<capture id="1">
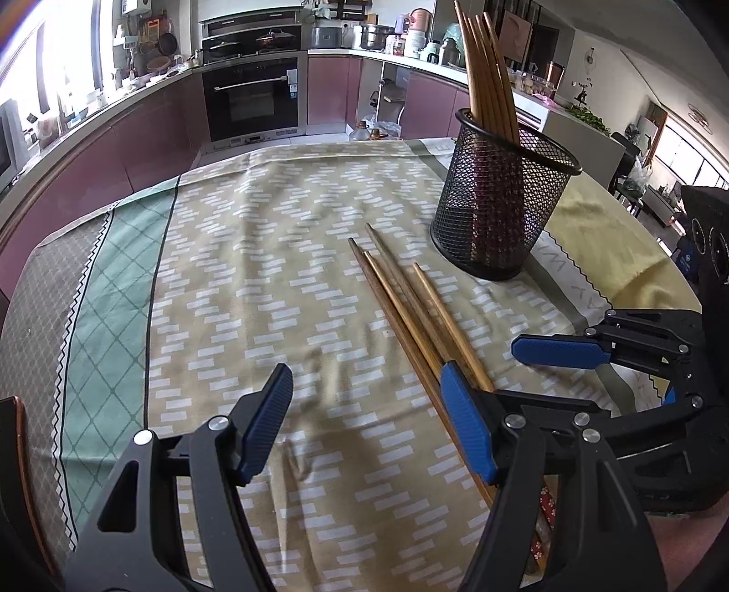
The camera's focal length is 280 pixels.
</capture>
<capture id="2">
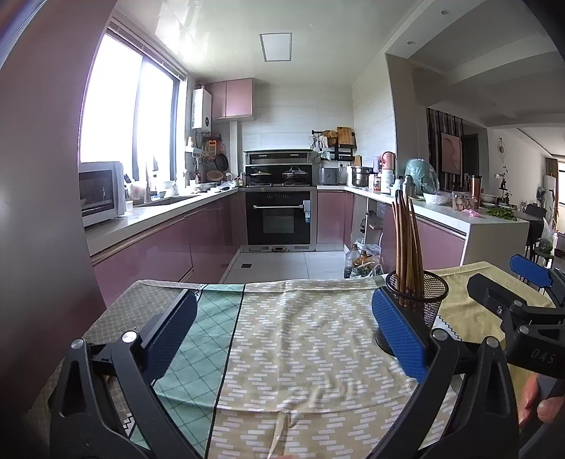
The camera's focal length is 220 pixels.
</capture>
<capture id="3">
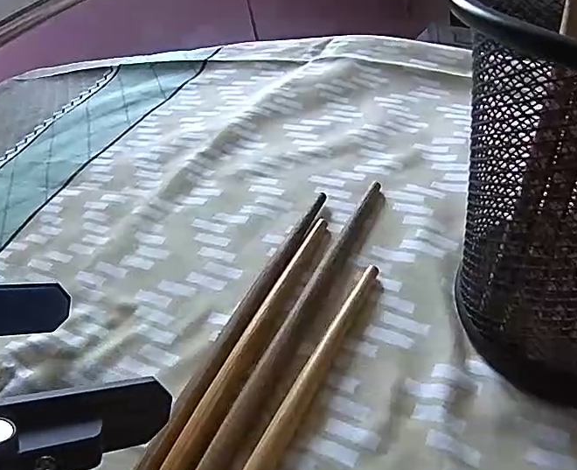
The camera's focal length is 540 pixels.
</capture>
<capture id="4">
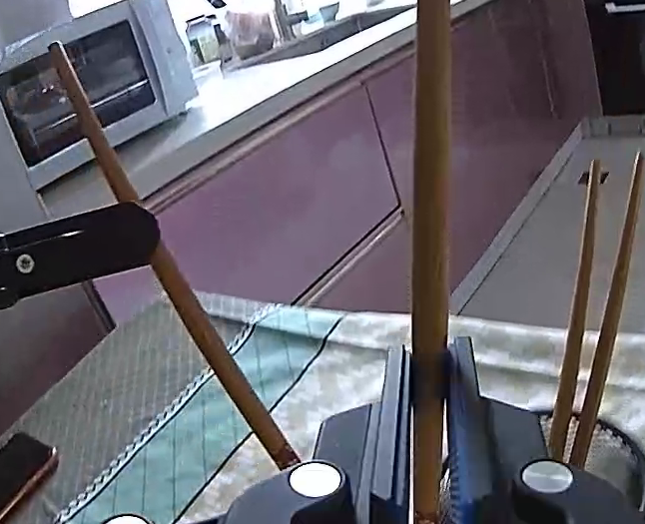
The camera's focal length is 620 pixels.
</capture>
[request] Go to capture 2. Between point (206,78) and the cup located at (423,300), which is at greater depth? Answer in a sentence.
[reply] Of point (206,78) and the cup located at (423,300), the one farther from the camera is point (206,78).
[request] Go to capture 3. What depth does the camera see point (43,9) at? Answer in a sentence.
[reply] Measured from the camera, point (43,9) is 72.0cm away.
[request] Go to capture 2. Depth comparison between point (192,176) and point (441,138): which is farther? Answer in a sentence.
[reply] Of point (192,176) and point (441,138), the one sitting further away is point (441,138).
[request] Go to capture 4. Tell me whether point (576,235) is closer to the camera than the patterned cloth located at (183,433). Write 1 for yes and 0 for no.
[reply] 0
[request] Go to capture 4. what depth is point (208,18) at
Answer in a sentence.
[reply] Point (208,18) lies at roughly 163.9cm from the camera.
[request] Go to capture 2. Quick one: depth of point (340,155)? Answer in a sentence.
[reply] The camera depth at point (340,155) is 284.9cm.
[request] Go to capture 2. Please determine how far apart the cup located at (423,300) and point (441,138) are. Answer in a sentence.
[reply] The Euclidean distance from the cup located at (423,300) to point (441,138) measures 392.4cm.
